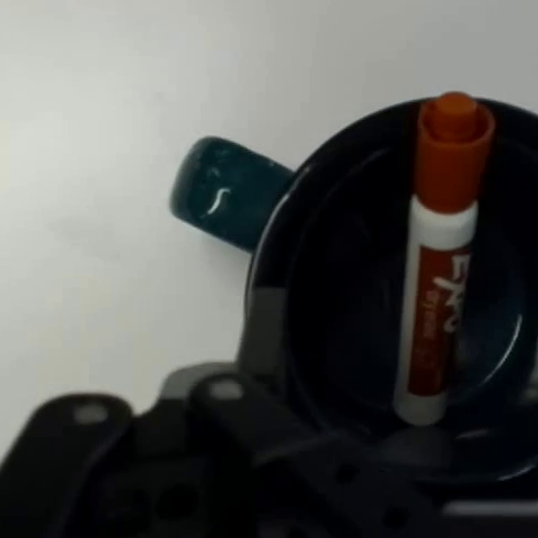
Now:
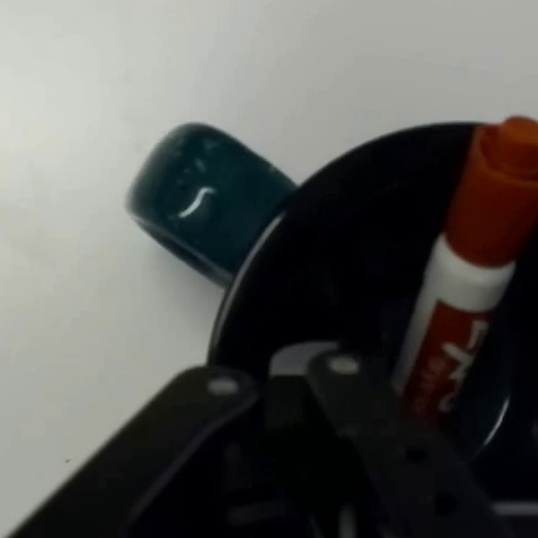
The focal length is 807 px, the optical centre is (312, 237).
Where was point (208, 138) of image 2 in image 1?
[219, 148]
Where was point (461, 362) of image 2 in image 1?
[453, 291]
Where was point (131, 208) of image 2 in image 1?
[173, 211]
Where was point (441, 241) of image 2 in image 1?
[414, 200]
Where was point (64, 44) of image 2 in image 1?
[100, 80]
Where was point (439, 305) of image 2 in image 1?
[423, 249]
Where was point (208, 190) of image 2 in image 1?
[225, 190]
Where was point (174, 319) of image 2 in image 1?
[227, 293]
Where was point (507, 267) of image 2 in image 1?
[471, 208]
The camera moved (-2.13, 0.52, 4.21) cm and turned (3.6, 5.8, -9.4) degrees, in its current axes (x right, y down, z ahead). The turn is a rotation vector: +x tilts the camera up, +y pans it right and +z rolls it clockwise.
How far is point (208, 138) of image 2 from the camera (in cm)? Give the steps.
Same point in image 1: (219, 148)
Lens distortion: small
Corrected for the turn = (219, 148) rotated by (-3.6, -5.8, 9.4) degrees = (148, 177)
Shift in x = 148 - 208 = -60 px
Pixels from centre = 148 - 312 = -164 px
Depth = (focal length · move right - pixels from centre · move ahead) / shift = (807 · (-2.13) - (-164) · 4.21) / (-60) = (-1718.91 - (-690.44)) / (-60) = -1028.47 / (-60) = 17.1 cm
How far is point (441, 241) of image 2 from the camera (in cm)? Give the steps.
Same point in image 1: (414, 200)
Lens distortion: small
Corrected for the turn = (414, 200) rotated by (-3.6, -5.8, 9.4) degrees = (333, 261)
Shift in x = 333 - 441 = -108 px
Pixels from centre = 333 - 312 = 21 px
Depth = (focal length · move right - pixels from centre · move ahead) / shift = (807 · (-2.13) - 21 · 4.21) / (-108) = (-1718.91 - 88.41) / (-108) = -1807.32 / (-108) = 16.7 cm
